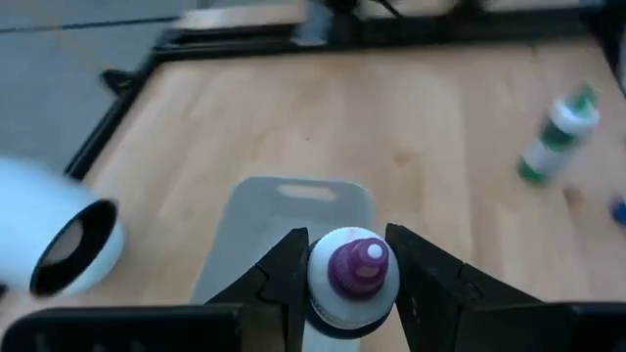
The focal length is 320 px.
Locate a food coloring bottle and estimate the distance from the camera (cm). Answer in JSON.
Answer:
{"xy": [349, 274], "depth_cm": 7.8}

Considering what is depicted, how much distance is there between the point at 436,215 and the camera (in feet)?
1.115

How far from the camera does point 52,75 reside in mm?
2273

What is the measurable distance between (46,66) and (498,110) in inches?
121.61

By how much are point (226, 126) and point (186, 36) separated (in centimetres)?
27.1

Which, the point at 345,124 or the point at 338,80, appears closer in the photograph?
the point at 345,124

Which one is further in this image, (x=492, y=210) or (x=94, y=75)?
(x=94, y=75)

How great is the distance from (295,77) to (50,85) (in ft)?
8.328

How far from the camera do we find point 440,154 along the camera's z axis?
382 millimetres

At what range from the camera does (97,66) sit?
222.8cm

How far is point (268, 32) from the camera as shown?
57.0cm

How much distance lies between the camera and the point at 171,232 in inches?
15.31

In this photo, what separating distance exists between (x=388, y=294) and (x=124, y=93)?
617mm

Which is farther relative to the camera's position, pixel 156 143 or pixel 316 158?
pixel 156 143

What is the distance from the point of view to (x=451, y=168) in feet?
1.207

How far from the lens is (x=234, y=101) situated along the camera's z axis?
50.6 cm

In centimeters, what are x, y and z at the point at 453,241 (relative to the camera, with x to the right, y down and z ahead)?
(14.0, 6.2, 32.1)

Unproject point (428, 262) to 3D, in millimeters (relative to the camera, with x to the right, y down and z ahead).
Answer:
(27, 20, 77)
